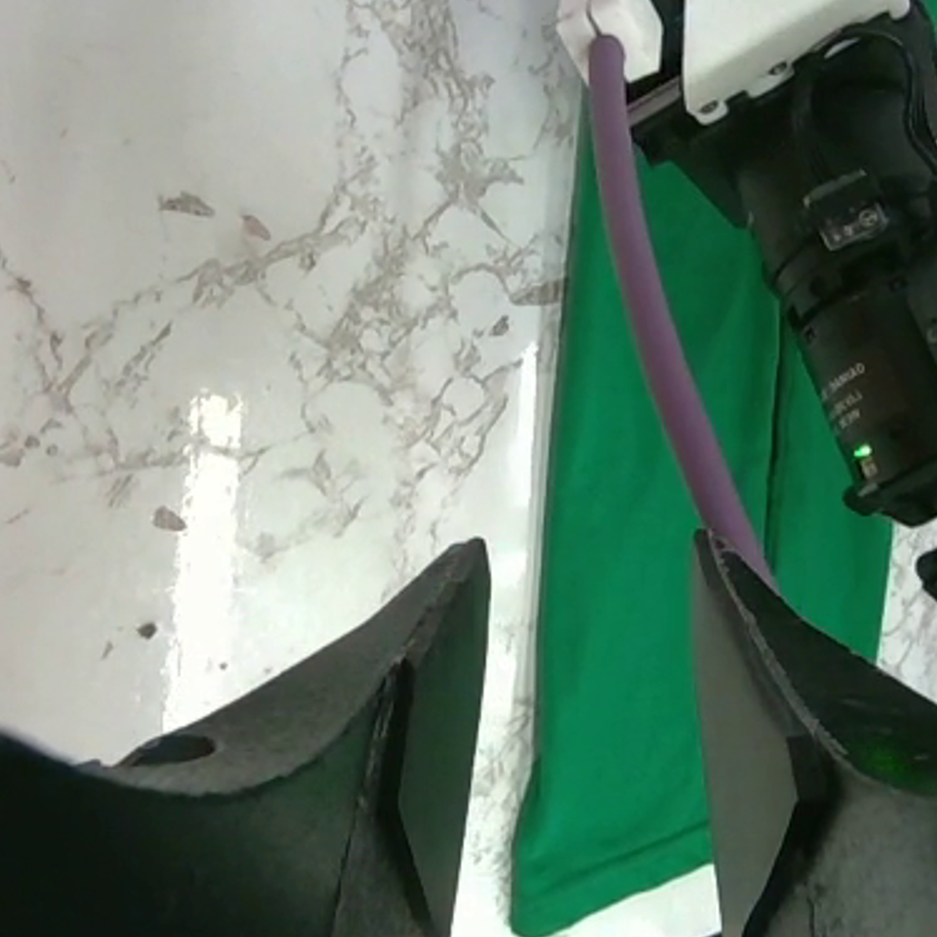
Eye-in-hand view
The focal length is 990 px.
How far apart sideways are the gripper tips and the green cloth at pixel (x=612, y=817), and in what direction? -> right 0.9 cm
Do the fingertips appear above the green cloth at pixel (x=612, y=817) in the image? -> yes
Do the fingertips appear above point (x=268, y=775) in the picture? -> yes
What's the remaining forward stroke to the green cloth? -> about 6.0 cm
